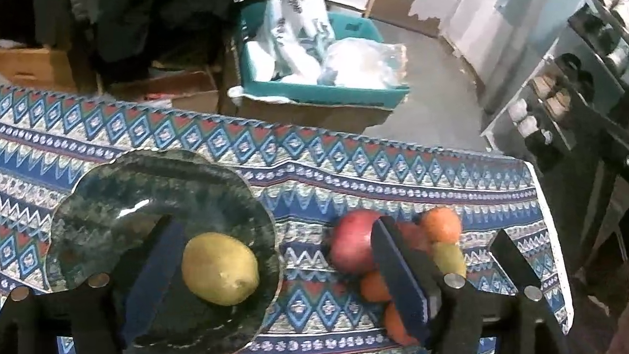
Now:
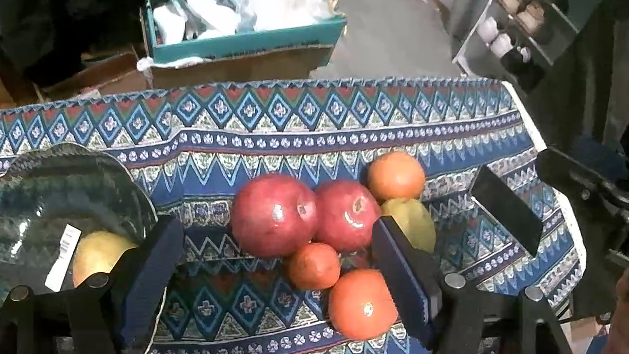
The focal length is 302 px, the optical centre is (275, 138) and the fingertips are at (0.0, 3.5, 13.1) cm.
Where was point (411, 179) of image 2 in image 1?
[452, 230]
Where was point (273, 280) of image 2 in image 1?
[348, 291]
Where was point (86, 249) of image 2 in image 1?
[204, 247]
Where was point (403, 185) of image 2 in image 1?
[447, 234]
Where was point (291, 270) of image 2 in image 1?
[361, 286]
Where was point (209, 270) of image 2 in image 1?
[303, 277]
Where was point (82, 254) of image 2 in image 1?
[199, 250]
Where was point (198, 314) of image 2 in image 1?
[292, 311]
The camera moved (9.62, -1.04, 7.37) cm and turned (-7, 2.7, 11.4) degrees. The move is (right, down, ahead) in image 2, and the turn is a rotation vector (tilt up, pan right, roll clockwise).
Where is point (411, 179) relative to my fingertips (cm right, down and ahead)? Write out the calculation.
In image 1: (452, 230)
Lens distortion: too large to triangulate
Estimated depth ~ 28.7 cm
Right of the camera ~ 14.0 cm
Down from the camera ~ 4.2 cm
From the fingertips = (right, down, depth) - fingertips = (14.0, 4.2, 28.7) - (0.0, 3.5, 13.1) = (14.0, 0.7, 15.6) cm
Between the fingers? no
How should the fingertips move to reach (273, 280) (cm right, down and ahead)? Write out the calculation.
In image 1: (348, 291)
Lens distortion: too large to triangulate
Estimated depth ~ 24.8 cm
Right of the camera ~ -0.1 cm
Down from the camera ~ 12.6 cm
From the fingertips = (right, down, depth) - fingertips = (-0.1, 12.6, 24.8) - (0.0, 3.5, 13.1) = (-0.1, 9.1, 11.7) cm
Between the fingers? no
